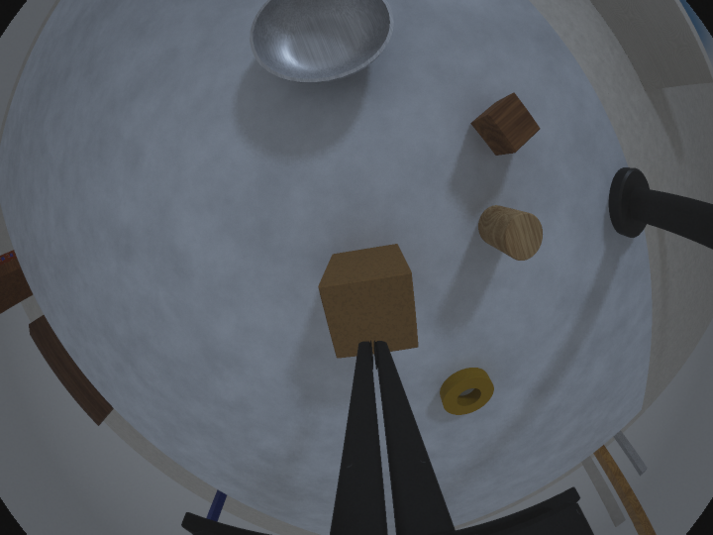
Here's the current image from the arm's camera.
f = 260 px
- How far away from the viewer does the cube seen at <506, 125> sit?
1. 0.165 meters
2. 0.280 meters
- 1
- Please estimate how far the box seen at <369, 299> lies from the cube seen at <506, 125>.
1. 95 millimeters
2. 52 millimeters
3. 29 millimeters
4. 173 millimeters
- 4
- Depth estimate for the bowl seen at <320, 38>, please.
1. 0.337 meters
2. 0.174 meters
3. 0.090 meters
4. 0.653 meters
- 2
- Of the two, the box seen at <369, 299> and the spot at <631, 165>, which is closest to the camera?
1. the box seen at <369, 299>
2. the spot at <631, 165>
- 1
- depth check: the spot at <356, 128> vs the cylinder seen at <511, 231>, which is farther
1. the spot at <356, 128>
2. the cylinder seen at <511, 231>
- 1
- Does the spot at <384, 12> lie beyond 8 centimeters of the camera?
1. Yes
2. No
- 1
